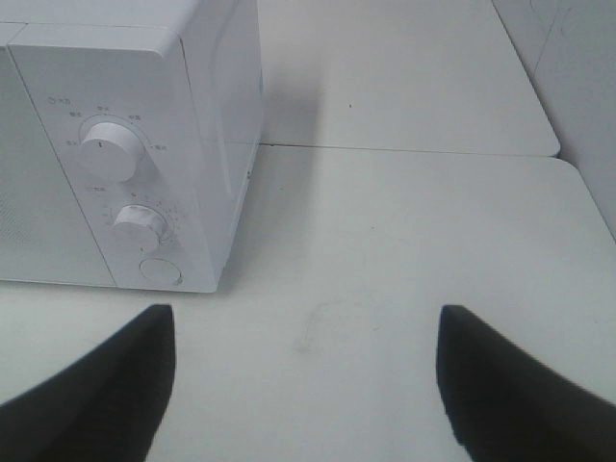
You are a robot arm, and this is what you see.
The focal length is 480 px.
For this image, is point [300, 74] less than 100cm away from the camera? Return a boolean.
true
Work out how far point [506, 159] is from the camera's viewpoint. (Unit: centimeters) Reply in plain English.
Roughly 60.3cm from the viewpoint.
Estimate the distance between the camera and point [304, 182]. (Unit: centimeters) Reply in plain English.
About 57.1cm from the camera.
I'd like to know the distance between point [218, 392] and point [141, 204]. (Unit: centimeters) Reply in plain English.
They're about 16.2cm apart.
What depth would a depth sensor at the camera report for point [218, 392] (centimeters)? Reply in plain English.
Close to 39.0cm.
Point [225, 88] from point [150, 273], distance (centimeters)? Reply in plain English.
About 17.5cm.
Work out how far point [225, 88] is from the camera's viewpoint. (Unit: centimeters) Reply in plain English.
Looks like 41.3cm.
Of point [150, 273] and point [141, 204], which sits deeper in the scene? Reply in plain English.
Point [150, 273] is the farther one.
